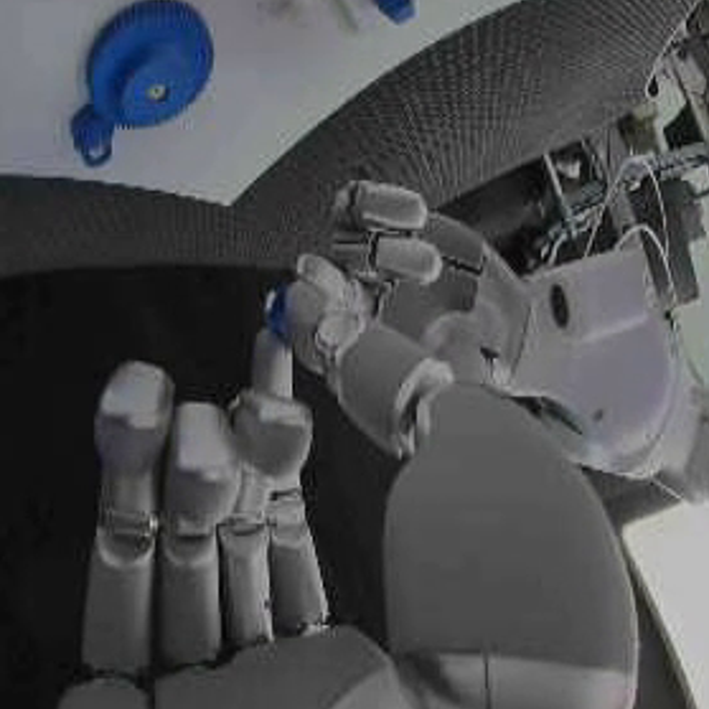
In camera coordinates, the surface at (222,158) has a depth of 24.1 centimetres.
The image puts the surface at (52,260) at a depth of 20.5 centimetres.
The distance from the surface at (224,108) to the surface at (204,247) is 19.2 centimetres.
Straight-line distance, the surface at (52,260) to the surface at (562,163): 177.8 centimetres.
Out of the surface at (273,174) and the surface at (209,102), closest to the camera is the surface at (209,102).
